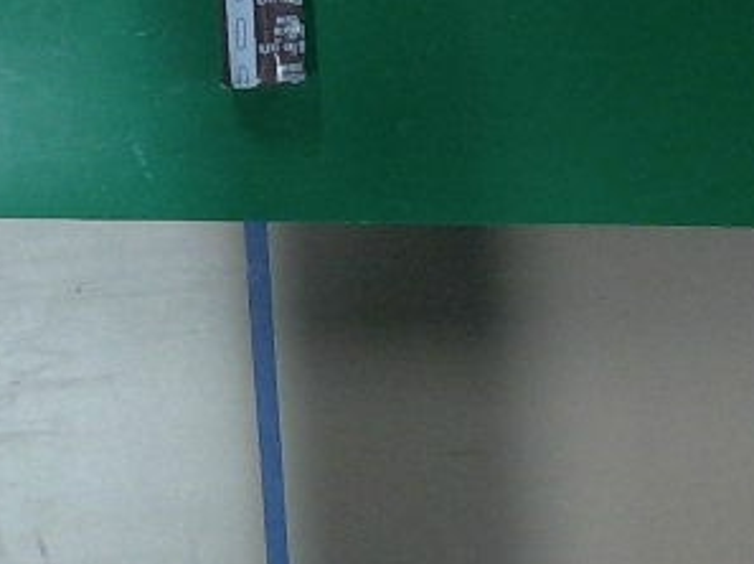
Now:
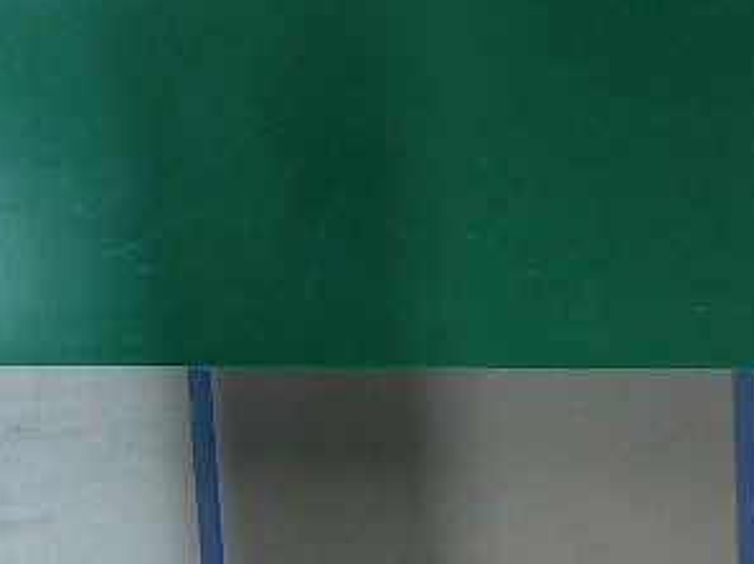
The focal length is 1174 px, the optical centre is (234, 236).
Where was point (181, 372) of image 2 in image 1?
[240, 228]
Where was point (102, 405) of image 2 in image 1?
[161, 265]
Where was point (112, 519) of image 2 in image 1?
[171, 378]
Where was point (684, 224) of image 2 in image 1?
out of view
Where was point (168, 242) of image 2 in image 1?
[226, 93]
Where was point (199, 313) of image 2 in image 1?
[257, 165]
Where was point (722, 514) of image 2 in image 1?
out of view
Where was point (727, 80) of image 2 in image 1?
out of view
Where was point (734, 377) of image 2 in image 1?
out of view
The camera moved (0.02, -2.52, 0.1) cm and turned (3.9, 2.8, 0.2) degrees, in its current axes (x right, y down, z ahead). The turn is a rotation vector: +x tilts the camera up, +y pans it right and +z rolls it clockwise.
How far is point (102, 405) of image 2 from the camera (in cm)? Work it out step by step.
Same point in image 1: (161, 265)
Lens distortion: small
With the camera's turn undone = (161, 265) rotated by (-3.9, -2.8, -0.2) degrees = (103, 346)
Parallax in y = 346 - 405 = -59 px
Pixels from centre = 346 - 236 = 110 px
Depth = (focal length * move down - pixels from centre * move ahead) / parallax = (1174 * (-2.52) - 110 * 0.1) / (-59) = (-2958.48 - 11) / (-59) = -2969.48 / (-59) = 50.3 cm
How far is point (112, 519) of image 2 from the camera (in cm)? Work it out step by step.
Same point in image 1: (171, 378)
Lens distortion: small
With the camera's turn undone = (171, 378) rotated by (-3.9, -2.8, -0.2) degrees = (113, 461)
Parallax in y = 461 - 519 = -58 px
Pixels from centre = 461 - 236 = 225 px
Depth = (focal length * move down - pixels from centre * move ahead) / parallax = (1174 * (-2.52) - 225 * 0.1) / (-58) = (-2958.48 - 22.5) / (-58) = -2980.98 / (-58) = 51.4 cm
